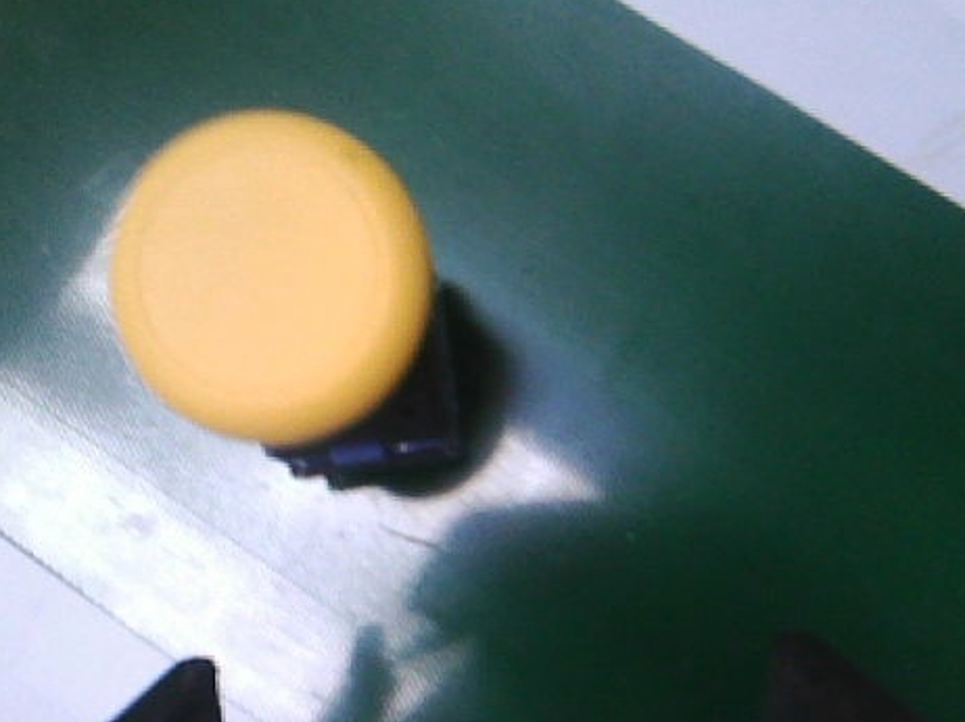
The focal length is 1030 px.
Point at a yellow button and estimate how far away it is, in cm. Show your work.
Position in the image: (272, 268)
Edges: (232, 435), (312, 117)
Apparent span = √((312 − 232)² + (435 − 117)²) = 328 px
True span ≈ 3.8 cm
Depth = focal length × true span / apparent span = 1030 × 3.8 / 328 = 11.9 cm
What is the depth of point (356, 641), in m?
0.19
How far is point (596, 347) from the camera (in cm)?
19.0
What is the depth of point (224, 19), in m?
0.20
